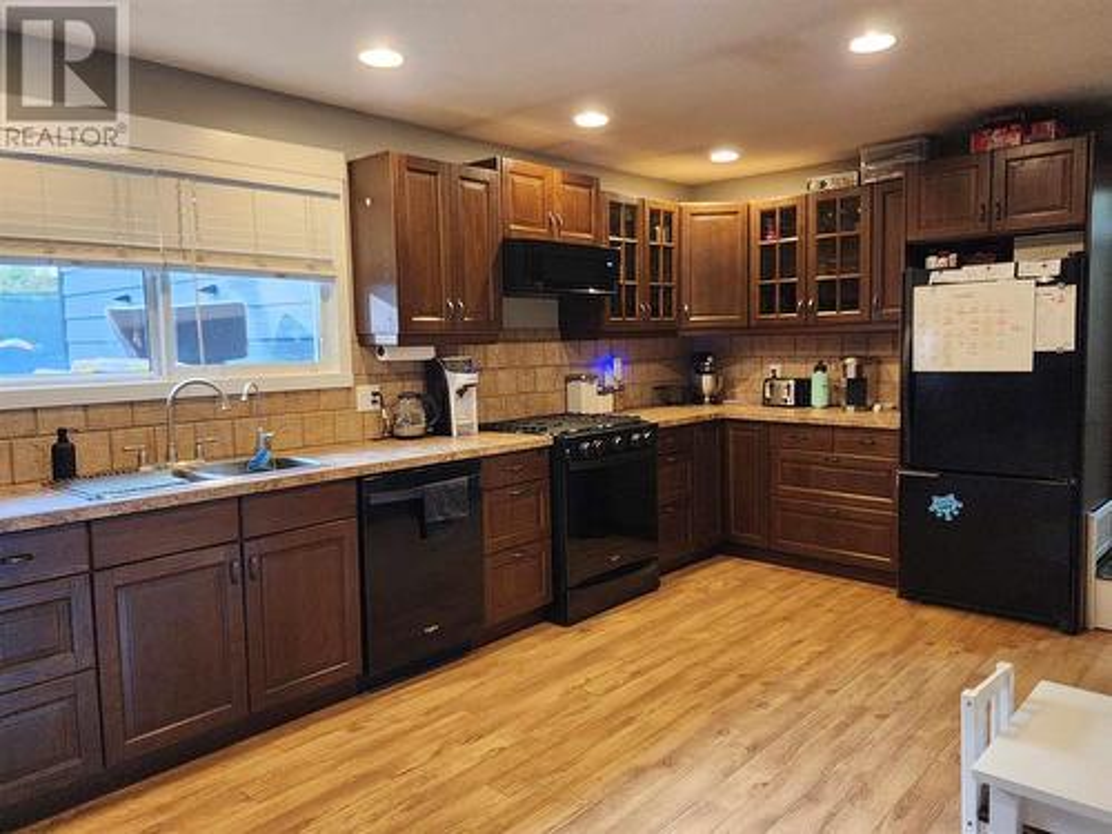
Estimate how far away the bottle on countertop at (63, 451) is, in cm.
280.5
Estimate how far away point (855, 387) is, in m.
4.828
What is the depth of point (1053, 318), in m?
3.537
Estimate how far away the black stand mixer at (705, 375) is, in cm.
555.1
